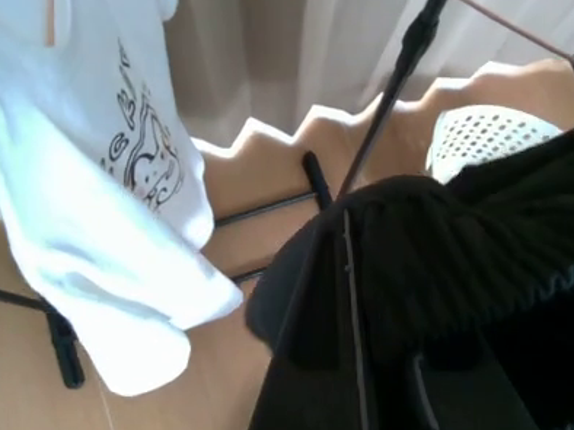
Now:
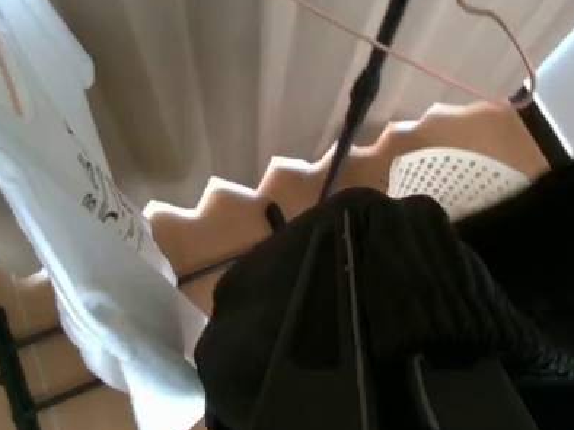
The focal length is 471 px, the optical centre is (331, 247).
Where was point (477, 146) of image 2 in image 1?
[526, 105]
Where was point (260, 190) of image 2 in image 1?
[297, 137]
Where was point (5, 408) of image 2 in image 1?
[45, 332]
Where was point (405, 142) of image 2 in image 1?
[453, 99]
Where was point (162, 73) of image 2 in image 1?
[207, 7]
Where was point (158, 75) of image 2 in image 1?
[202, 9]
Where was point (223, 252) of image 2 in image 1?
[259, 198]
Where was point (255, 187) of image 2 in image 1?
[292, 134]
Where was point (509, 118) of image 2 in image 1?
[564, 78]
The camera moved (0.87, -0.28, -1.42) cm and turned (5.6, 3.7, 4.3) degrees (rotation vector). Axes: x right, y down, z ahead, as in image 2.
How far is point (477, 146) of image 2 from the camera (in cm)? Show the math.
Match in image 1: (526, 105)
Lens distortion: small
Corrected for the turn = (526, 105) rotated by (-5.6, -3.7, -4.3) degrees = (478, 144)
Shift in y = 144 - 146 = -2 px, too small to triangulate
Depth by eye ~ 153.2 cm
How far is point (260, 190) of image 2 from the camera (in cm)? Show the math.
Match in image 1: (297, 137)
Lens distortion: small
Corrected for the turn = (297, 137) rotated by (-5.6, -3.7, -4.3) degrees = (261, 188)
Shift in y = 188 - 190 = -2 px, too small to triangulate
Depth by eye ~ 138.4 cm
